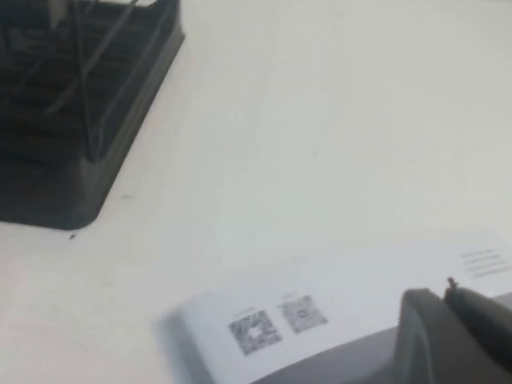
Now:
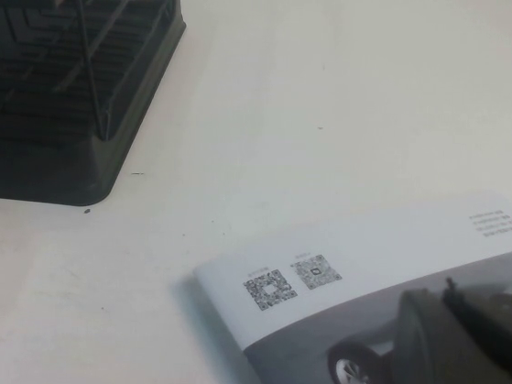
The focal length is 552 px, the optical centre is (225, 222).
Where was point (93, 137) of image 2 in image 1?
[83, 159]
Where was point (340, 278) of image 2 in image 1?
[327, 321]
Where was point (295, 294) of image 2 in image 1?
[280, 338]
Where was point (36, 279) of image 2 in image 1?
[15, 309]
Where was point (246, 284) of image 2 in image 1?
[231, 326]
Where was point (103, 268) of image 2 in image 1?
[86, 299]
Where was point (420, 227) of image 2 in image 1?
[412, 268]
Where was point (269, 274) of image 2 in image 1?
[255, 315]
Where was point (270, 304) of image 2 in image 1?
[254, 349]
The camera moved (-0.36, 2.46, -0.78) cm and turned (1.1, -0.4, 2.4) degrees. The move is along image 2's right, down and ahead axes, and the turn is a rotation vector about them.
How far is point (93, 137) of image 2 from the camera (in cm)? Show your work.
In image 1: (83, 159)
Lens distortion: small
Corrected for the turn = (83, 159) rotated by (-1.1, 0.4, -2.4) degrees = (85, 176)
Disparity in y = 176 - 137 = 39 px
Pixels from centre = 176 - 222 = -46 px
Depth = (focal length * move down - pixels from centre * move ahead) / disparity = (552 * 2.46 - (-46) * (-0.78)) / 39 = (1357.92 - 35.88) / 39 = 1322.04 / 39 = 33.9 cm
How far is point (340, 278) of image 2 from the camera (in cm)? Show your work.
In image 1: (327, 321)
Lens distortion: small
Corrected for the turn = (327, 321) rotated by (-1.1, 0.4, -2.4) degrees = (336, 328)
Disparity in y = 328 - 278 = 50 px
Pixels from centre = 328 - 222 = 106 px
Depth = (focal length * move down - pixels from centre * move ahead) / disparity = (552 * 2.46 - 106 * (-0.78)) / 50 = (1357.92 - (-82.68)) / 50 = 1440.6 / 50 = 28.8 cm
